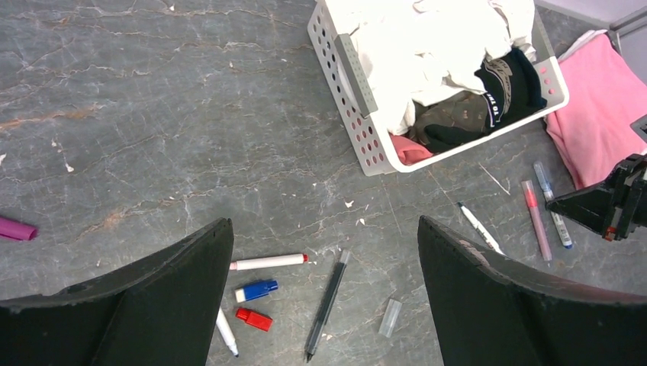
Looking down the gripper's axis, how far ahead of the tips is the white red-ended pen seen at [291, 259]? roughly 7.3 cm
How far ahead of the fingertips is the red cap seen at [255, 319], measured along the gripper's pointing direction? roughly 1.8 cm
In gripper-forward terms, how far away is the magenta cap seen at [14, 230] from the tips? roughly 5.7 cm
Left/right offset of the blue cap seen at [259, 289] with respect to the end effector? left: 6.4 cm
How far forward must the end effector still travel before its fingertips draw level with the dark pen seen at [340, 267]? roughly 7.6 cm
